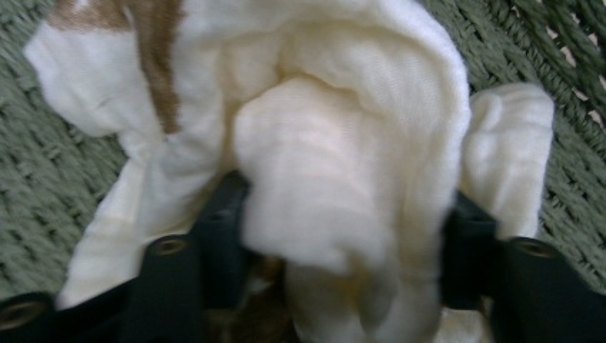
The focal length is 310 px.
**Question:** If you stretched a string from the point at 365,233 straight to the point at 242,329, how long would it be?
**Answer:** The distance is about 4.4cm.

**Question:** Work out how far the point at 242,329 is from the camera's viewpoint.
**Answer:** I'd say 8.8cm.

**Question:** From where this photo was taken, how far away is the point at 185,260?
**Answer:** The point at 185,260 sits about 6.4cm away.

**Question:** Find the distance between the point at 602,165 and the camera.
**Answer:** 12.2cm or so.

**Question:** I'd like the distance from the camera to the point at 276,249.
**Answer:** 8.3cm from the camera.

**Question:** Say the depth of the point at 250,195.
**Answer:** 8.8cm or so.

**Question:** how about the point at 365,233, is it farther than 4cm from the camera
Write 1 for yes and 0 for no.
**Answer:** 1

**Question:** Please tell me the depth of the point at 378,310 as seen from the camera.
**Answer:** 8.7cm, roughly.

